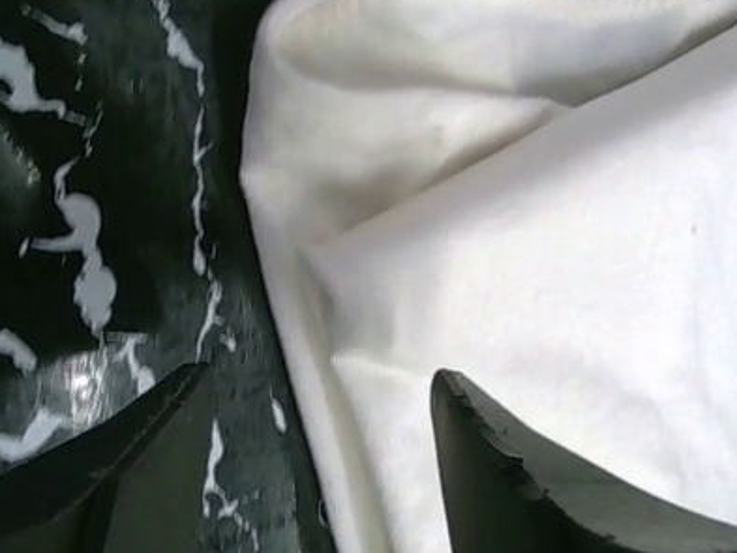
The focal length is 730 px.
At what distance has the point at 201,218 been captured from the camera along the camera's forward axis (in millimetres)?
155

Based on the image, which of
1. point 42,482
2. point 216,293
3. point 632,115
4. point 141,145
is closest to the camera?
point 42,482

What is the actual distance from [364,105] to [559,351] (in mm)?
86

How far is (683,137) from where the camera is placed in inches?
7.56

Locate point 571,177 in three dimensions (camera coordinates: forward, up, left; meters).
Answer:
(0.178, 0.024, -0.048)

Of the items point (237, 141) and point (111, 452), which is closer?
point (111, 452)

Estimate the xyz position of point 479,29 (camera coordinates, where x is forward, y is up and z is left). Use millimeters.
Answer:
(172, 57, -25)

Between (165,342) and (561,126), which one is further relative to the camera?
(561,126)

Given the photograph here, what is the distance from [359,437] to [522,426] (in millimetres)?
80

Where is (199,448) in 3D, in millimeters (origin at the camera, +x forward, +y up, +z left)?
(136, -33, 32)

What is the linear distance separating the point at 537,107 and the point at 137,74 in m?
0.097

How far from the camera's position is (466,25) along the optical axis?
0.169 meters

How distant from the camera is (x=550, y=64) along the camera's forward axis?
0.190 metres

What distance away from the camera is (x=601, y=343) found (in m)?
0.203

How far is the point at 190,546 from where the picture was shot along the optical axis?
13.0 centimetres

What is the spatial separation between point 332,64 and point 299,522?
126 millimetres

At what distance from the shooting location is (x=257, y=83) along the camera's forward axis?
0.474 feet

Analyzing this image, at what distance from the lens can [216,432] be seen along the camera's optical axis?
17.7 cm

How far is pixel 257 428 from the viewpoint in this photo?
0.184 m

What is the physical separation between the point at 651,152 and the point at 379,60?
0.249 ft

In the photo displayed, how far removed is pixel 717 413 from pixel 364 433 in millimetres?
135

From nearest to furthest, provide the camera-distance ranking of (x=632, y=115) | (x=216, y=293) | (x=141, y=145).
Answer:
1. (x=141, y=145)
2. (x=216, y=293)
3. (x=632, y=115)

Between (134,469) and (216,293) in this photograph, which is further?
(216,293)
